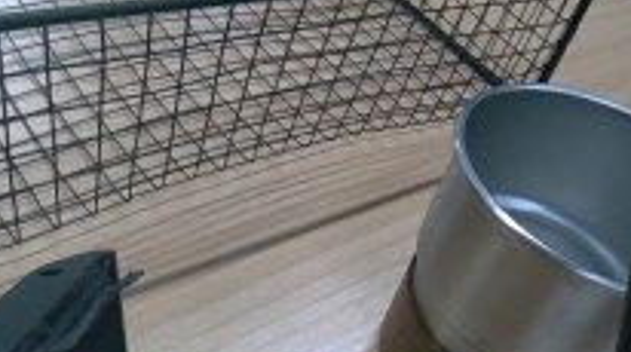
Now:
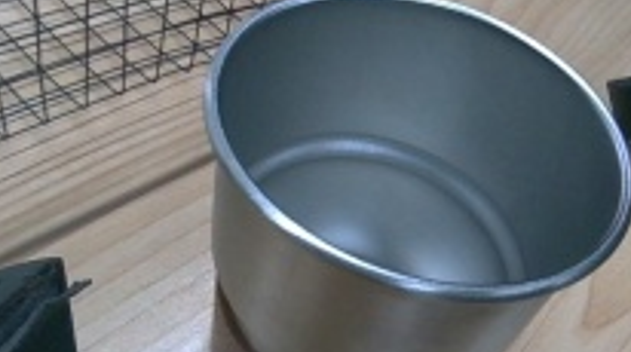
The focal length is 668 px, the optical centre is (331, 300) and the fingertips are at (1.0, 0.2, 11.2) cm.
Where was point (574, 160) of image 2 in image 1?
out of view
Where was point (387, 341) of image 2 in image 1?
[555, 327]
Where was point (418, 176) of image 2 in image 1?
[560, 230]
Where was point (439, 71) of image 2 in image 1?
[596, 153]
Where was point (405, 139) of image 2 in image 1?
[555, 201]
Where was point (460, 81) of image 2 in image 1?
[612, 161]
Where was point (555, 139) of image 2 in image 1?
out of view
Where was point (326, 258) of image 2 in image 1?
[538, 251]
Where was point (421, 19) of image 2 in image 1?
[588, 113]
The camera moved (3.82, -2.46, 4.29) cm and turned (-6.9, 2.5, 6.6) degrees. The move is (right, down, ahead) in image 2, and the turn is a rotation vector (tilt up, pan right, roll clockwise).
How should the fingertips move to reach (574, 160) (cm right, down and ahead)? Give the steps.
Same point in image 1: out of view, so can't triangulate
Depth ≈ 13.8 cm
Right of the camera = (x - centre x) · depth / focal length = (574 - 331) · 13.8 / 668 = 5.0 cm
Down from the camera = (y - centre y) · depth / focal length = (160 - 300) · 13.8 / 668 = -2.9 cm
Offset = (right, down, depth) - fingertips = (5.0, -2.9, 13.8) - (1.0, 0.2, 11.2) = (4.0, -3.1, 2.6) cm
Between the fingers? no
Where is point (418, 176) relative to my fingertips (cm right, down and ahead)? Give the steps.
Same point in image 1: (560, 230)
Lens distortion: small
Without the rotation = (560, 230) rotated by (6.9, -2.5, -6.6) degrees = (518, 124)
Shift in x = 518 - 418 = 100 px
Pixels from centre = 518 - 331 = 187 px
Depth = (focal length · move right - pixels from centre · move ahead) / shift = (668 · 3.82 - 187 · 4.29) / 100 = (2551.76 - 802.23) / 100 = 1749.53 / 100 = 17.5 cm
Right of the camera = (x - centre x) · depth / focal length = (418 - 331) · 17.5 / 668 = 2.3 cm
Down from the camera = (y - centre y) · depth / focal length = (176 - 300) · 17.5 / 668 = -3.2 cm
Offset = (right, down, depth) - fingertips = (2.3, -3.2, 17.5) - (1.0, 0.2, 11.2) = (1.3, -3.4, 6.3) cm
Between the fingers? no
